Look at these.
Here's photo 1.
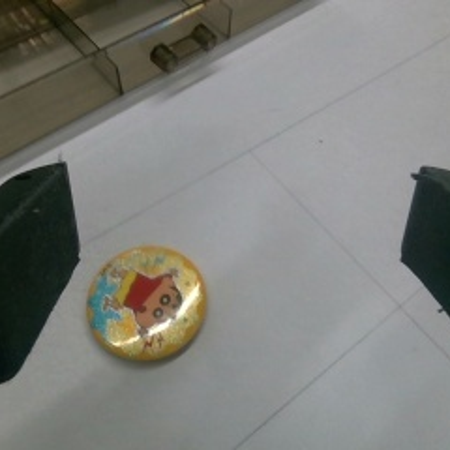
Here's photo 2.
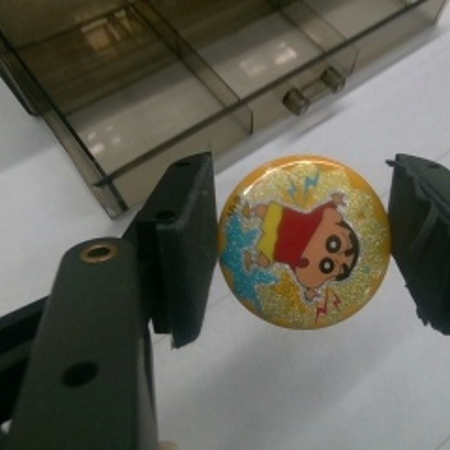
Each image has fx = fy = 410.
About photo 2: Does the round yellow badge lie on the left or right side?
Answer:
Right
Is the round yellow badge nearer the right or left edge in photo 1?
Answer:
Left
